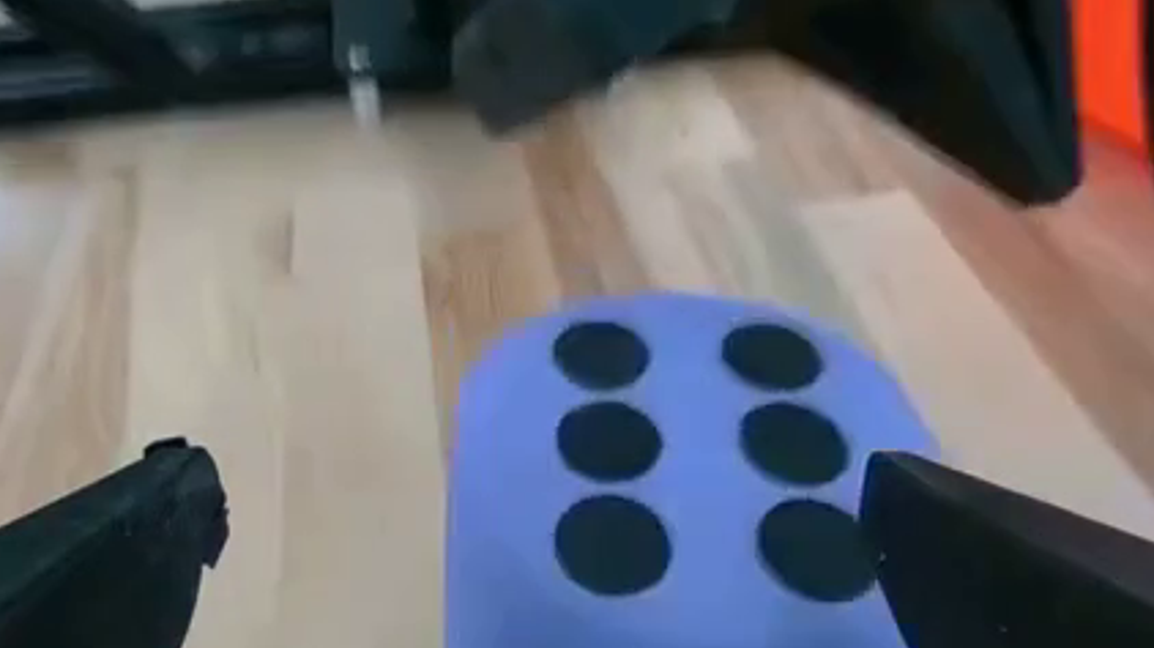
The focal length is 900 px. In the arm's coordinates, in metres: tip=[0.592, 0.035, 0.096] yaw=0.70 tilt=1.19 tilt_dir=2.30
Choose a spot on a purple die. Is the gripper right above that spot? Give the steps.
Purple die: at (695, 550)
Where the gripper would land: (549, 594)
Gap right in the image ~ 0.022 m
Gap up in the image ~ 0.005 m
Image right, in the arm's axes = (cos(yaw), sin(yaw)) = (cos(0.70), sin(0.70)) = (0.765, 0.644)
Image up, in the arm's axes = (-sin(yaw), cos(yaw)) = (-0.644, 0.765)
Move = gap right * image right + gap up * image up = 0.022 * (0.765, 0.644) + 0.005 * (-0.644, 0.765) = (0.014, 0.018) m
New position = tip + move = (0.592, 0.035) + (0.014, 0.018) = (0.606, 0.053) m
Distance to move = sqrt(0.014**2 + 0.018**2) = 0.023 m
Lined up (within 0.02 m)? 0.023 >= 0.02, so no
